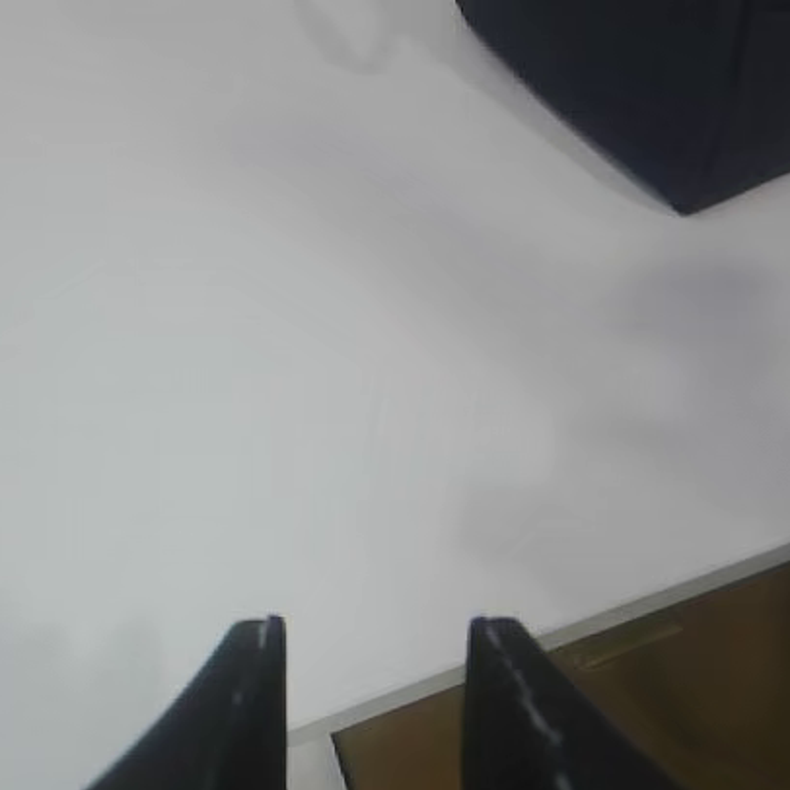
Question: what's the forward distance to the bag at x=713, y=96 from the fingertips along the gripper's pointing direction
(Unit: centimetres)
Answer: 31.4

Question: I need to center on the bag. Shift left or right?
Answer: right

